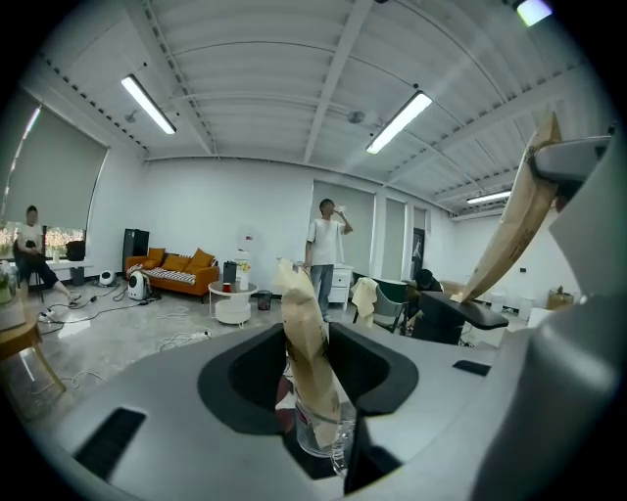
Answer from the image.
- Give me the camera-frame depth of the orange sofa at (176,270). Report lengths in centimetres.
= 199
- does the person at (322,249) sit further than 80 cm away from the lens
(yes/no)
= Yes
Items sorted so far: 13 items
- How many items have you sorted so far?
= I have sorted 13 items so far.
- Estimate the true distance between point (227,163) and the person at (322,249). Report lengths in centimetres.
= 247
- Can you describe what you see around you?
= I'm in a bright room with white walls, a white beamed ceiling and long ceiling lights. A person in a white top stands drinking near the middle, another sits by the window on the left, and someone in dark clothing is bent over on the right. There is an orange sofa against the back wall, and my gripper is in the foreground with a clear object between its jaws.
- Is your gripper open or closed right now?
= My gripper looks at least partly open, with its tan fingers around a clear object.
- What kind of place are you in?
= A large white-walled indoor room
